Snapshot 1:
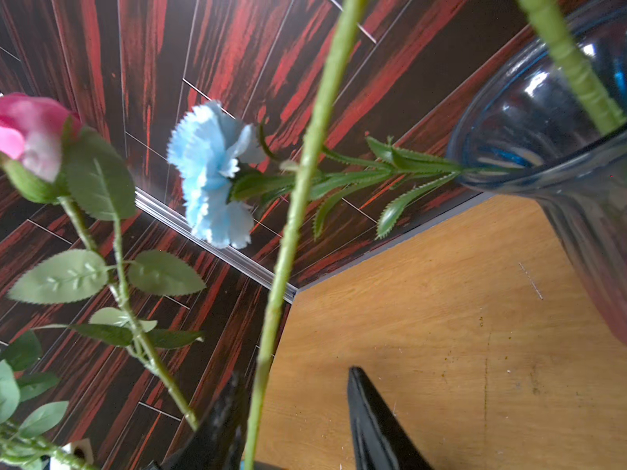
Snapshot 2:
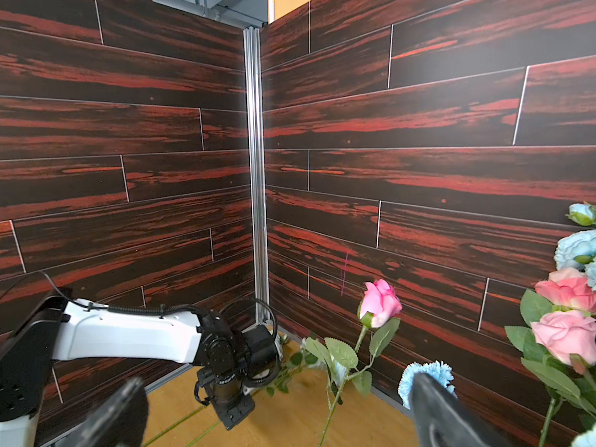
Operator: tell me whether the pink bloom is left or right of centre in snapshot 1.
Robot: left
